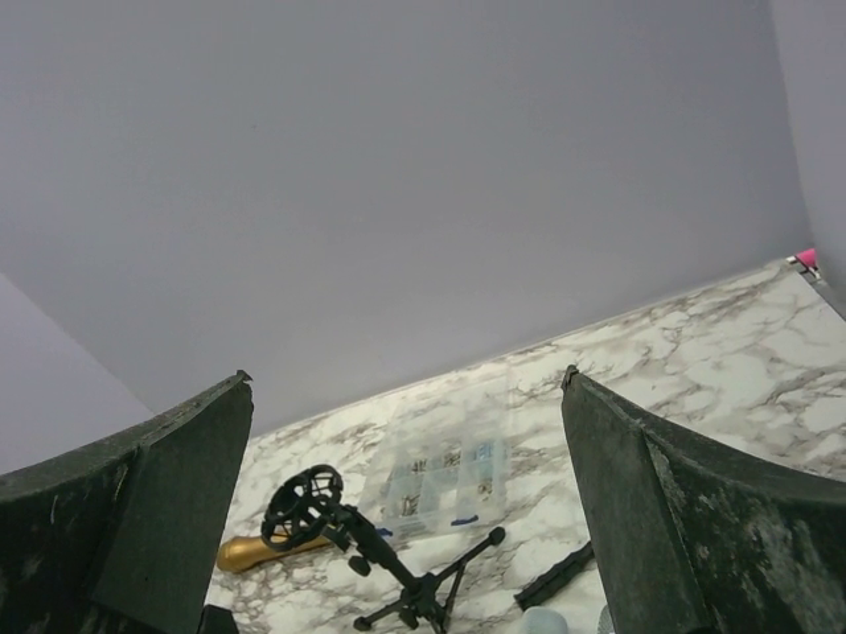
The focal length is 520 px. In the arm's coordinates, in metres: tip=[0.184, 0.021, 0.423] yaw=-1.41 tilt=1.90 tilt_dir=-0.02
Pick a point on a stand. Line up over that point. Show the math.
Stand: pixel (307, 509)
Going straight down, the gripper lands: below the image
Gap right in the image ≈ -0.235 m
Gap up in the image ≈ 0.227 m
Image right, in the arm's axes = (cos(yaw), sin(yaw)) = (cos(-1.41), sin(-1.41)) = (0.160, -0.987)
Image up, in the arm's axes = (-sin(yaw), cos(yaw)) = (0.987, 0.160)
Move = gap right × image right + gap up × image up = -0.235 × (0.160, -0.987) + 0.227 × (0.987, 0.160) = (0.186, 0.268) m
Goal = tip + move = (0.184, 0.021) + (0.186, 0.268) = (0.370, 0.289) m
Length of the move = √(0.186² + 0.268²) = 0.326 m
Lined up already (within 0.02 m)? 0.326 ≥ 0.02, so no
